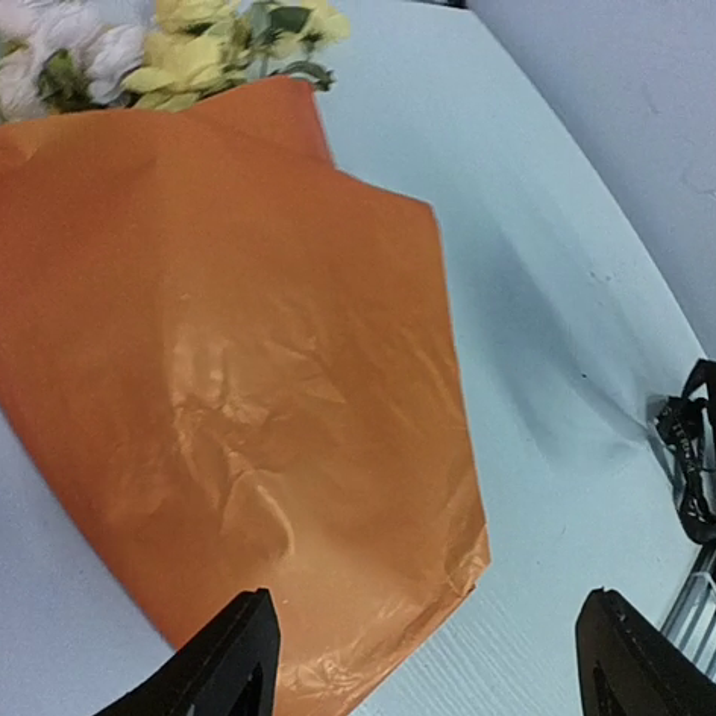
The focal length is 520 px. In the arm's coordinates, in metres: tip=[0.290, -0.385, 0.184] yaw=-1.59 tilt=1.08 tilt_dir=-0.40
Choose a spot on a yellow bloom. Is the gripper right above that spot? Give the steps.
Yellow bloom: at (182, 64)
Going straight down, the gripper lands at: (233, 606)
Offset right in the image ≈ -0.107 m
Offset up in the image ≈ 0.250 m
Image right, in the arm's axes = (cos(yaw), sin(yaw)) = (cos(-1.59), sin(-1.59)) = (-0.019, -1.000)
Image up, in the arm's axes = (-sin(yaw), cos(yaw)) = (1.000, -0.019)
Move = offset right × image right + offset up × image up = -0.107 × (-0.019, -1.000) + 0.250 × (1.000, -0.019) = (0.252, 0.102) m
New position = tip + move = (0.290, -0.385) + (0.252, 0.102) = (0.542, -0.283) m
Length of the move = √(0.252² + 0.102²) = 0.272 m
Lined up (within 0.02 m)? 0.272 ≥ 0.02, so no
